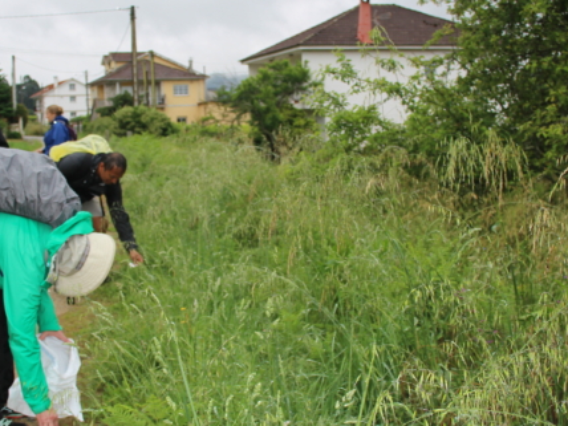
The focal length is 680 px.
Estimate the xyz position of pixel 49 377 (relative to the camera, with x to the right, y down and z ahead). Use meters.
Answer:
(-1.07, 0.75, 3.02)

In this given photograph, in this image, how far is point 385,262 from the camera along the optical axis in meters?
3.97

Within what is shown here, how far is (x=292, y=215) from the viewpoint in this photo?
5129 millimetres

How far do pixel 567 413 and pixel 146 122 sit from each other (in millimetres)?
29205

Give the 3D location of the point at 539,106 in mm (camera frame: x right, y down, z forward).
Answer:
(2870, -1198, 7849)

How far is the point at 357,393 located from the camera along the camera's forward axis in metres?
3.17

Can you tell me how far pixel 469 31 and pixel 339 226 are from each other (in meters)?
4.95

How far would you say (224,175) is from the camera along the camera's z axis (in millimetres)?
7839

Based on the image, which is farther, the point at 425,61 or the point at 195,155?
the point at 195,155

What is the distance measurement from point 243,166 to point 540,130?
137 inches

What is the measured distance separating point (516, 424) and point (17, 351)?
2045 mm

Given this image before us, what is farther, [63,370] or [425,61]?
[425,61]

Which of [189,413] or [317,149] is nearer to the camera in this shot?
[189,413]

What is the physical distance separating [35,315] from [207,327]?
3.81ft

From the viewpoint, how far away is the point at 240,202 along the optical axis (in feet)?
23.7

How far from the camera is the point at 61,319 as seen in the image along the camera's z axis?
5147 millimetres

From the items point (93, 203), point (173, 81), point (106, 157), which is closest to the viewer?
point (106, 157)

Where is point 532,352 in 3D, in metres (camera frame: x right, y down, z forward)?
(0.99, 0.56, 2.77)

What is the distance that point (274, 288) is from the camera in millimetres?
3997

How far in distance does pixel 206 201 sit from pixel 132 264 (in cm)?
189

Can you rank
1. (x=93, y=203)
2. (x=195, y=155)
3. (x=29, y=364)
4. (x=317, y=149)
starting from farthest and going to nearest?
1. (x=195, y=155)
2. (x=317, y=149)
3. (x=93, y=203)
4. (x=29, y=364)

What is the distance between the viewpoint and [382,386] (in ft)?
10.0

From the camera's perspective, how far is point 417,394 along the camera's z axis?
2.92 m
